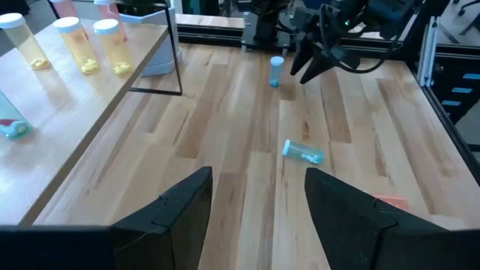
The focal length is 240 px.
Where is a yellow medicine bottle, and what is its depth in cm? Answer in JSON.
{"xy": [67, 25], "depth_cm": 26.9}
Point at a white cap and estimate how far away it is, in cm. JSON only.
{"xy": [106, 26], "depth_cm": 26.8}
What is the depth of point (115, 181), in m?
0.371
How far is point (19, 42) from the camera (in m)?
0.292
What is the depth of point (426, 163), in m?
0.403
